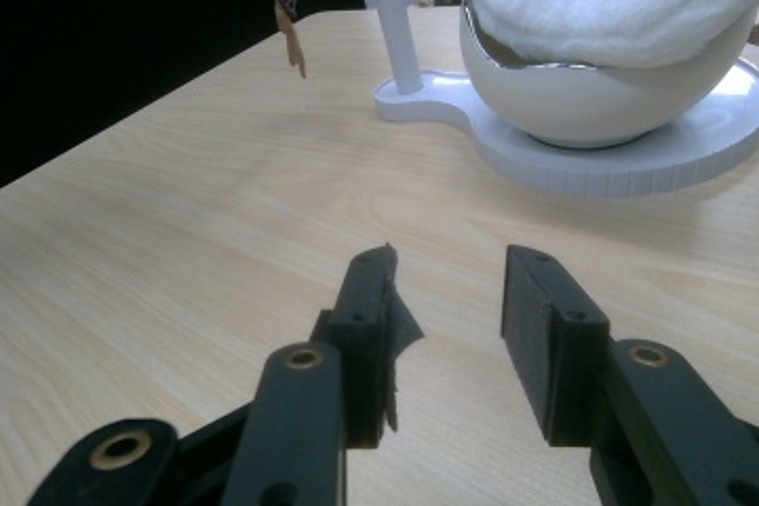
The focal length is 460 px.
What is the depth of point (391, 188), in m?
0.282
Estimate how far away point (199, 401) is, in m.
0.196
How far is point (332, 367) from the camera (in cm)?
6.8
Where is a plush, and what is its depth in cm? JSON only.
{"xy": [631, 34], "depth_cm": 16.6}
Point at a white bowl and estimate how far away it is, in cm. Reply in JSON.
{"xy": [580, 106], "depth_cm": 20.1}
